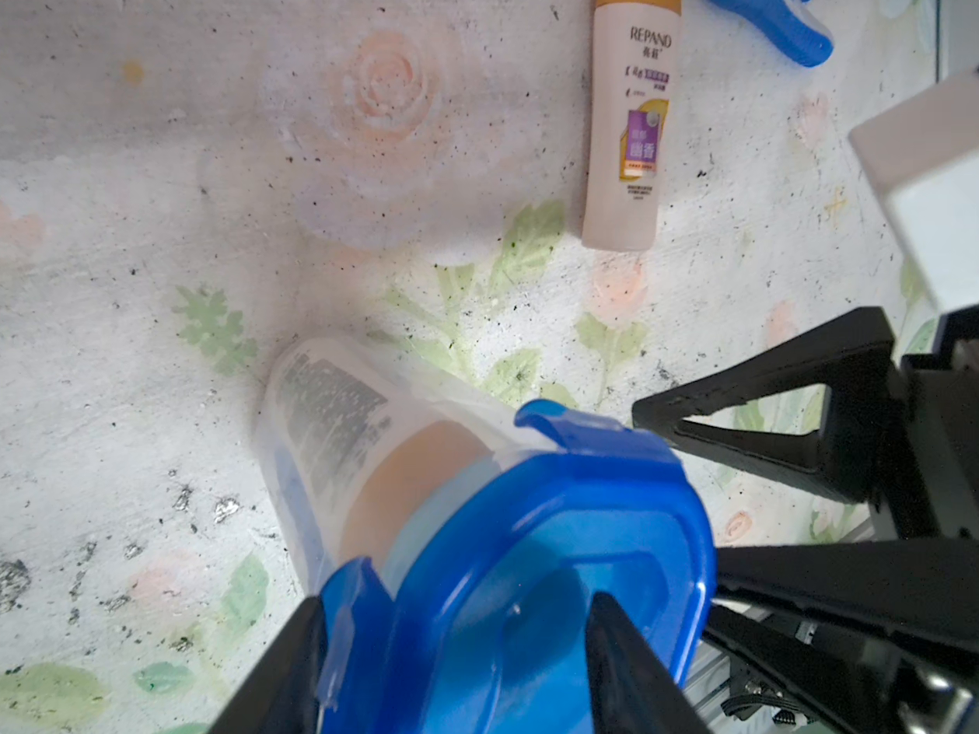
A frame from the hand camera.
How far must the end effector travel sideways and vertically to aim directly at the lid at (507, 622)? Right by 0.8 cm and up by 0.5 cm.
